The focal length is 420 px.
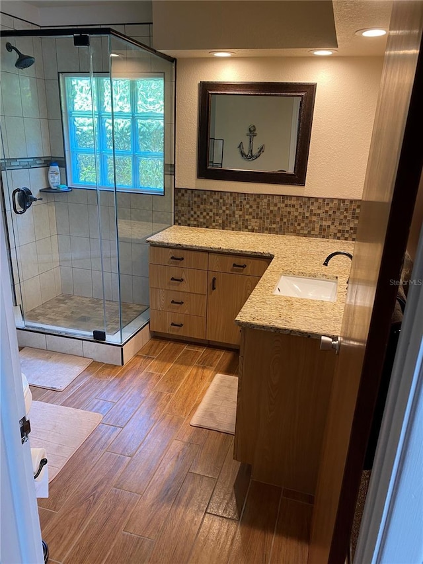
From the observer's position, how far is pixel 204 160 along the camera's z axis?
140 inches

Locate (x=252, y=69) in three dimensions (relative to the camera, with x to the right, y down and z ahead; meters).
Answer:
(0.32, -1.66, 3.27)

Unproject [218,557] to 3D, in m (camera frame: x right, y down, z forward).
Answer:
(0.03, 1.15, 1.74)

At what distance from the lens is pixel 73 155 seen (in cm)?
344

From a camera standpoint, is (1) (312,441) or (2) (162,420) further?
(2) (162,420)

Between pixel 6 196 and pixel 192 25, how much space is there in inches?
75.9

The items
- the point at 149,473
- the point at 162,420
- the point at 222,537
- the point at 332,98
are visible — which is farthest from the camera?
the point at 332,98

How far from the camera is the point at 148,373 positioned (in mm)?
3098

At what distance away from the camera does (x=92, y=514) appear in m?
1.92

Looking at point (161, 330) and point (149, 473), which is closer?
point (149, 473)

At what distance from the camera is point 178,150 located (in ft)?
11.9

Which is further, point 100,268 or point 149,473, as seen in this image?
point 100,268

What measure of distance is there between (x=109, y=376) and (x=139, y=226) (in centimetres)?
124

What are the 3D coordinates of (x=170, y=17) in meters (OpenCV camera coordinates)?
(-0.30, -1.91, 3.00)

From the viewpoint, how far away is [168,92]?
3.45m

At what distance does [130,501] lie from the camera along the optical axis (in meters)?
2.00

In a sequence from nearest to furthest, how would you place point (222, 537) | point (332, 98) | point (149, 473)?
point (222, 537), point (149, 473), point (332, 98)

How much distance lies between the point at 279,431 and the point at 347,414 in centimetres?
120

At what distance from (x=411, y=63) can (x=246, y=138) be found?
292cm

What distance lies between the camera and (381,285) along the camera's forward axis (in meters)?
0.65

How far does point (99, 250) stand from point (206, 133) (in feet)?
4.34

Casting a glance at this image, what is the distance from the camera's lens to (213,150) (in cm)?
352

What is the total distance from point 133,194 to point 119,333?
1.13 metres
